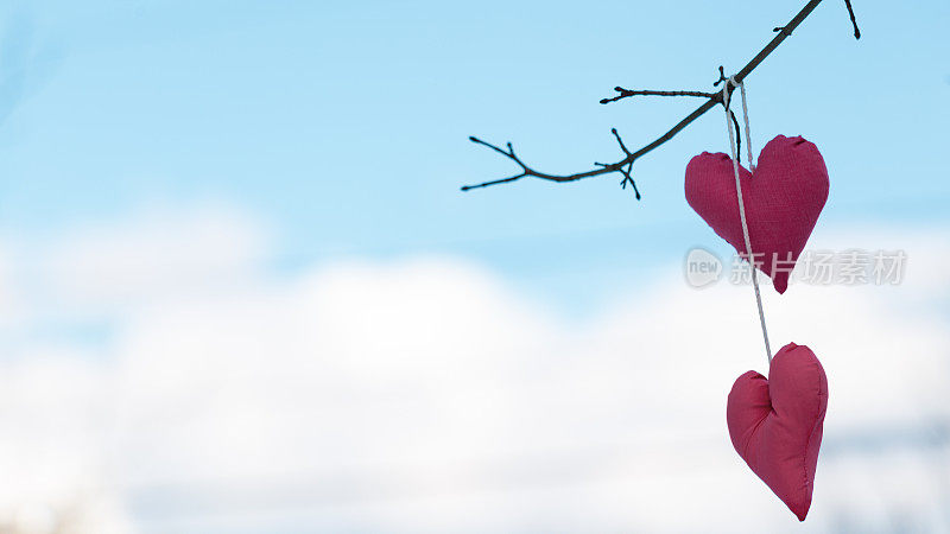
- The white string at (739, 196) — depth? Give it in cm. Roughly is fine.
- 76 centimetres
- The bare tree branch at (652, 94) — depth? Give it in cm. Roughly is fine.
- 72 centimetres
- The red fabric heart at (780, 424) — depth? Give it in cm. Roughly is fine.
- 72 centimetres
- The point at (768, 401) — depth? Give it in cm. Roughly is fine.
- 75 centimetres
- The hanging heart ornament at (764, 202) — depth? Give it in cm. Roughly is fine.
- 77 centimetres
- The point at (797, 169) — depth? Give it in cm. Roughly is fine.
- 76 centimetres
